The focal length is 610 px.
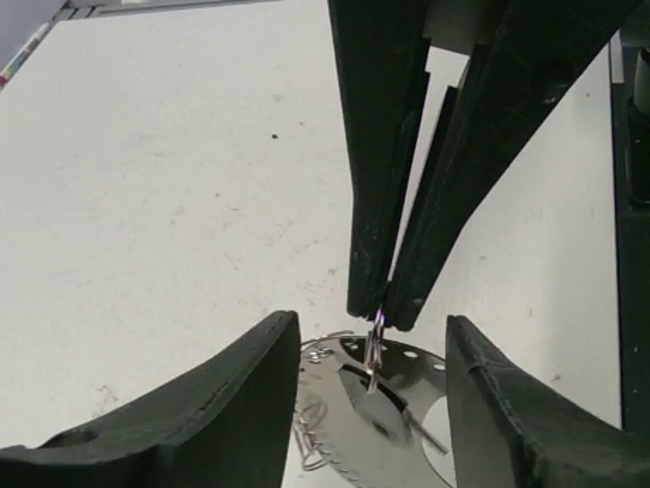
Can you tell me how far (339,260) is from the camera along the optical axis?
0.480 meters

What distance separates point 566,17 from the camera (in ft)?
0.327

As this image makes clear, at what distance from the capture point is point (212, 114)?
2.112ft

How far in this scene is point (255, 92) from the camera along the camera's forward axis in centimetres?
64.7

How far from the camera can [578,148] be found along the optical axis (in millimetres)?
481

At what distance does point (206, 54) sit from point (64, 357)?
384 mm

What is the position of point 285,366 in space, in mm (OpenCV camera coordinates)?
(-8, 25, 128)

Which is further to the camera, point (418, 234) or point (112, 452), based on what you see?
point (418, 234)

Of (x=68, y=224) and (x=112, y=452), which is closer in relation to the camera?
(x=112, y=452)

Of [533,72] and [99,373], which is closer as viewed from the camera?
[533,72]

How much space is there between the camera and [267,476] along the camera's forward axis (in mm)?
109

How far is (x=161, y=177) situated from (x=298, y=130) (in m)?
0.138

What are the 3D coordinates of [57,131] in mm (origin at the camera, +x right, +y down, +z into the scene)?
(-290, -122, 702)

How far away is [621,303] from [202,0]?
28.11 inches

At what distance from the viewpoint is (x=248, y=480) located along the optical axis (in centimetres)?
9.6

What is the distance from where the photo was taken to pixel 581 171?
0.466 m

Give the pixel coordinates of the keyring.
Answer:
(374,351)

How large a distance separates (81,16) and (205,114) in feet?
1.254
